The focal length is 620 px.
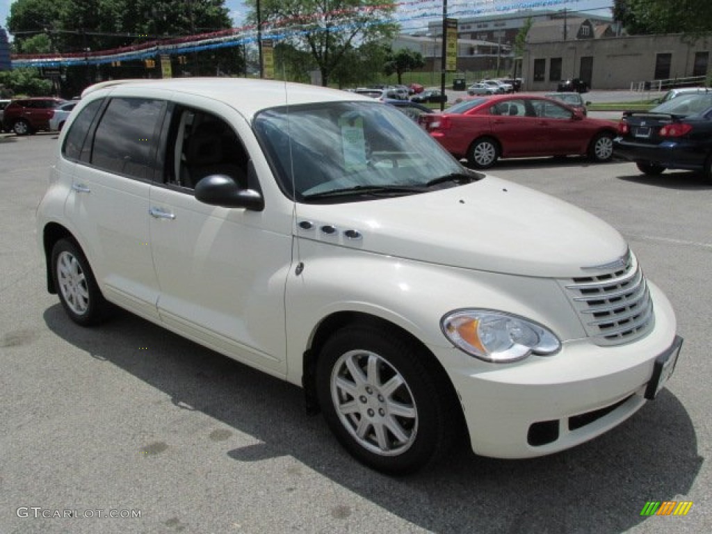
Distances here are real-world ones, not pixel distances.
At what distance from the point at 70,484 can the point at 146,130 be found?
2142 mm

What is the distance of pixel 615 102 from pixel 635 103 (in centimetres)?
286

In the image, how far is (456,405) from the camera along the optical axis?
266 cm

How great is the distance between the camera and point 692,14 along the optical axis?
24922 millimetres

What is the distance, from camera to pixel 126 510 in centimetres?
275

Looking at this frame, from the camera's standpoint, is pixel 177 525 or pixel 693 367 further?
pixel 693 367

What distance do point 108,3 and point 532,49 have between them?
155 ft

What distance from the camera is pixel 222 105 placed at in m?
3.51

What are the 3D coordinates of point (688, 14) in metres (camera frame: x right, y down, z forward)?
(13.37, -10.16, 25.05)

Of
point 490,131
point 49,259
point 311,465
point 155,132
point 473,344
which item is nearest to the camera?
point 473,344

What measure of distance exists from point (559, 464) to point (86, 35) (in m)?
66.5

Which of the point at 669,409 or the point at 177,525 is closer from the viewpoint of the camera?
the point at 177,525

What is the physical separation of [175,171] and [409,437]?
2.12 meters

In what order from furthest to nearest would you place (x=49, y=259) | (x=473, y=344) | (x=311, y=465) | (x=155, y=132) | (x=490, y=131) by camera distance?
(x=490, y=131) → (x=49, y=259) → (x=155, y=132) → (x=311, y=465) → (x=473, y=344)

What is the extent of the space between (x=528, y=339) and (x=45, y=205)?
12.6ft

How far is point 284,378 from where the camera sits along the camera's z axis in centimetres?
328

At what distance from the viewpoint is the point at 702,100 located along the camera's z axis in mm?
11289

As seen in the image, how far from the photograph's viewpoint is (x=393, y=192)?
329 cm

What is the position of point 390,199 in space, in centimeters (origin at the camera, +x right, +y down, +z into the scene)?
(18, -34, 319)

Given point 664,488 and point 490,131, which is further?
point 490,131

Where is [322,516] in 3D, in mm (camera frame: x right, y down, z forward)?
(-143, 1077, 2691)

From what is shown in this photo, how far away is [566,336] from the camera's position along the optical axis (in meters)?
2.58

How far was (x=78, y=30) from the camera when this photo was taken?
6216 cm
